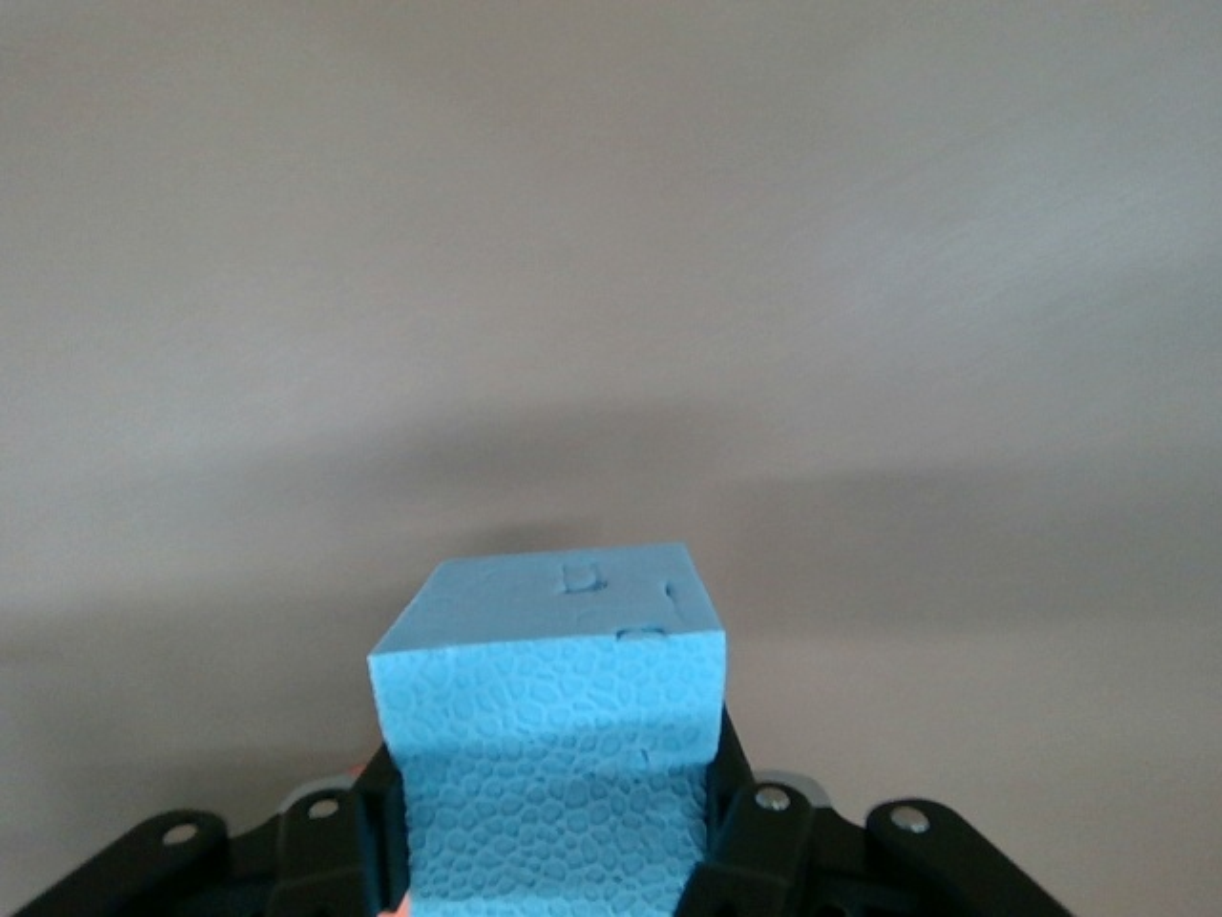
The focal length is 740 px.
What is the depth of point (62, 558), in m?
0.33
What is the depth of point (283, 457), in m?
0.30
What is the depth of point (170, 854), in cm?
10.0
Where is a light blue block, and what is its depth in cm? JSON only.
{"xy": [548, 686], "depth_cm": 12.3}
